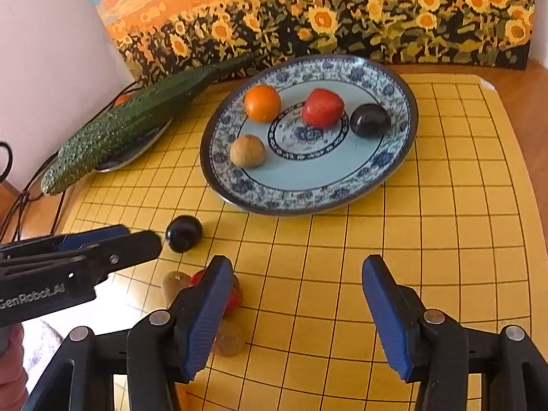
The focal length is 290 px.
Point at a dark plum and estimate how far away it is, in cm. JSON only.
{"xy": [370, 120], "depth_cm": 19.2}
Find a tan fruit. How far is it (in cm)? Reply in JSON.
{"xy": [247, 151], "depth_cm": 20.8}
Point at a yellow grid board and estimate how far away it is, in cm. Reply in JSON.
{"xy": [440, 294], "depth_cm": 14.1}
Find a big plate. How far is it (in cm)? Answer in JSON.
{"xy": [397, 134], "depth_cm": 19.8}
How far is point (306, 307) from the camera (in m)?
0.16
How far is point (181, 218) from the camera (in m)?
0.19
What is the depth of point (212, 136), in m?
0.24
